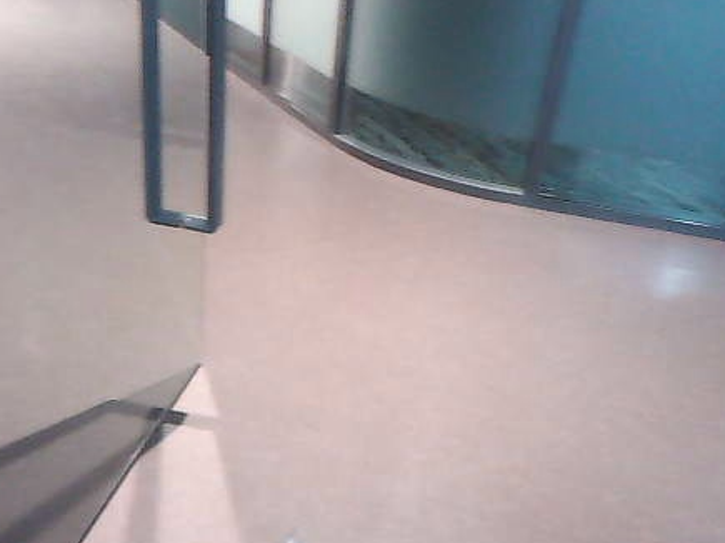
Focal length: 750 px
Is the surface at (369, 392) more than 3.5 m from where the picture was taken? no
